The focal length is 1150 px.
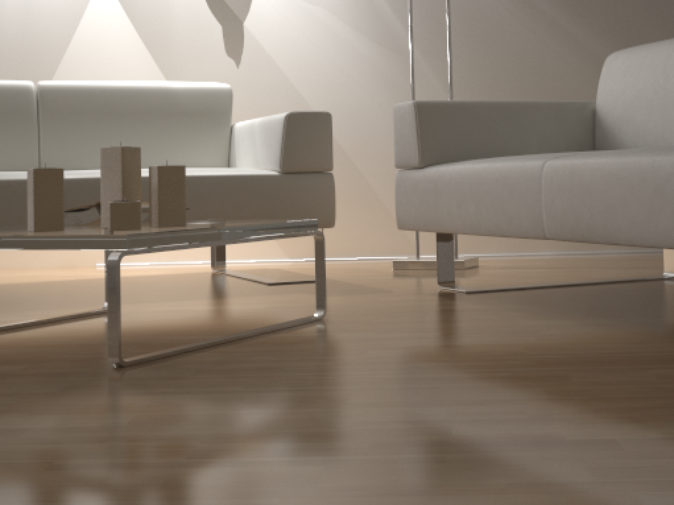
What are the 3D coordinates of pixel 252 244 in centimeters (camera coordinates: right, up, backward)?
(-37, 4, -507)

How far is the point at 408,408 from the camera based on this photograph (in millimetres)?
1767

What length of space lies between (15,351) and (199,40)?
2.76m

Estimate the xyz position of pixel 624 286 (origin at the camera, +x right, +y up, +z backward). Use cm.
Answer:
(87, -10, -350)

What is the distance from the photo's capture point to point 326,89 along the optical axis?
16.4 feet

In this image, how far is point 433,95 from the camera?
4971 millimetres

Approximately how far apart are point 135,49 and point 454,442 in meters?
3.84

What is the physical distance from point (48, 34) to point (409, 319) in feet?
9.47

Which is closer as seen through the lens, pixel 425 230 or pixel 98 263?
pixel 425 230

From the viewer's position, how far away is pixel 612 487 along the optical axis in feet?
4.24

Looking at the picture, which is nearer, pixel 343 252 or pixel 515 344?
pixel 515 344

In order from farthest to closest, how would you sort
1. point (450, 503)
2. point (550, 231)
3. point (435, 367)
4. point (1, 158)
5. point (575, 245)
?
1. point (575, 245)
2. point (1, 158)
3. point (550, 231)
4. point (435, 367)
5. point (450, 503)

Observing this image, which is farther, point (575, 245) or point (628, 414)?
point (575, 245)

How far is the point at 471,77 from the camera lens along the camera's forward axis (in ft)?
16.3

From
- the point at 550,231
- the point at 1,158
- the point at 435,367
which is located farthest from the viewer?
the point at 1,158

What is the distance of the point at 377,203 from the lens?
16.5 ft

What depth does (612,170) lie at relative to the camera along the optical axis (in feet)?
8.08

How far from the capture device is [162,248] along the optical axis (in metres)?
2.35

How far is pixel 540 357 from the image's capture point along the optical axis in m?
2.20

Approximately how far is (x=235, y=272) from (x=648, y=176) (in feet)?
7.81

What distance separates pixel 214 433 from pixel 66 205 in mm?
2065

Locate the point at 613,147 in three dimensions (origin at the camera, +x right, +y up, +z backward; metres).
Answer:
(0.84, 0.32, -3.48)

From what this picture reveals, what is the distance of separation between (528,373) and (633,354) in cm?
29
